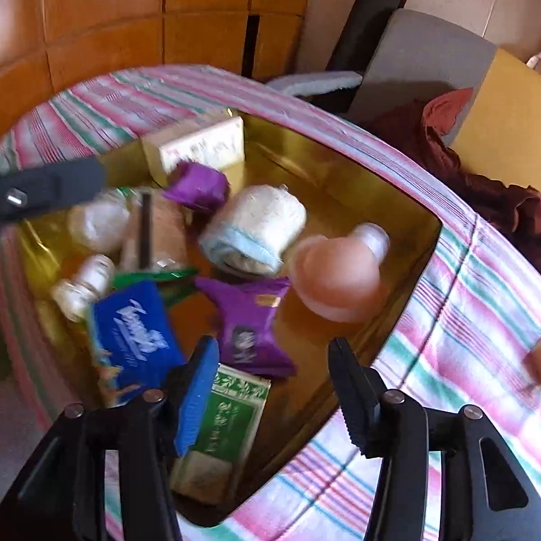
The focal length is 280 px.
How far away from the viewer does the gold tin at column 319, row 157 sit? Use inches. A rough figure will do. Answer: Approx. 11 in
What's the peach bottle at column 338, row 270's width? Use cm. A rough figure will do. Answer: Approx. 6 cm
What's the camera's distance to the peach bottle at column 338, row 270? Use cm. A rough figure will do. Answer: Approx. 18 cm
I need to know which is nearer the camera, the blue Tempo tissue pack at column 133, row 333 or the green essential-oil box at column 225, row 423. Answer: The green essential-oil box
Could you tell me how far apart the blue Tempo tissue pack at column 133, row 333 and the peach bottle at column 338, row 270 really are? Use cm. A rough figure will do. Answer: Approx. 13 cm
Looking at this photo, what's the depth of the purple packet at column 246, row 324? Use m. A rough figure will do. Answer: Approx. 0.15 m
